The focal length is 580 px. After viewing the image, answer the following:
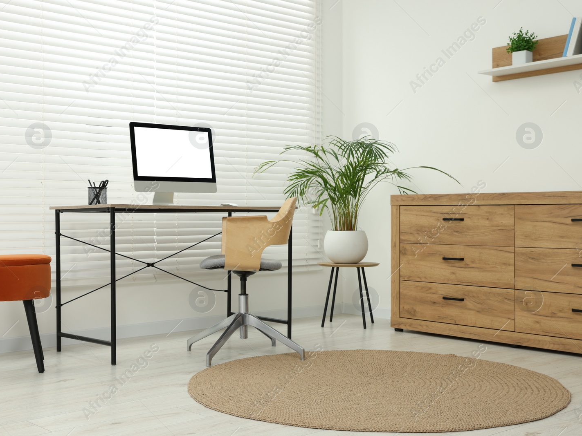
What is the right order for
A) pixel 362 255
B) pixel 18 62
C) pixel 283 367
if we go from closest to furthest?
pixel 283 367 → pixel 18 62 → pixel 362 255

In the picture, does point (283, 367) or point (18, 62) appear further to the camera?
point (18, 62)

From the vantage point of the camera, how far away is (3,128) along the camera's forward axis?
10.6ft

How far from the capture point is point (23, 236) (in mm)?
3308

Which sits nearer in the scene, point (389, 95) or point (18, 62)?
point (18, 62)

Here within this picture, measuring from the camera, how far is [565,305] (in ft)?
10.1

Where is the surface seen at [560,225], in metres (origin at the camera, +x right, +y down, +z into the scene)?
(1.43, 0.04, 3.10)

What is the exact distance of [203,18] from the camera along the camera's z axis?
404cm

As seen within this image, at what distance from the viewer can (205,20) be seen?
4.07 m

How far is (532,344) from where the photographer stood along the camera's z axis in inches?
125

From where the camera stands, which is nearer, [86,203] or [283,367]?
[283,367]

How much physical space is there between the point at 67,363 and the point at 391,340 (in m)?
1.86

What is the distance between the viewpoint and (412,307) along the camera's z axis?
3.73 metres

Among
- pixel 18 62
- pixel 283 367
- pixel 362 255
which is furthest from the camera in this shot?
pixel 362 255

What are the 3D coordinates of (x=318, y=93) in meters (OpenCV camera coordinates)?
(0.23, -1.01, 4.69)

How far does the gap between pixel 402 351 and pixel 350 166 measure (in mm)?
1355

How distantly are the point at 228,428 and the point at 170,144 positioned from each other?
6.15 ft

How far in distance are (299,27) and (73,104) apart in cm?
197

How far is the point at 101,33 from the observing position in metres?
3.60

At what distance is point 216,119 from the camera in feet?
13.4

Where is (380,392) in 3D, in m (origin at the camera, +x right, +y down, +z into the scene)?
(0.37, 0.72, 2.38)

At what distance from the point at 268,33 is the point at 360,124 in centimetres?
102

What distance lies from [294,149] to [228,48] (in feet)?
3.05
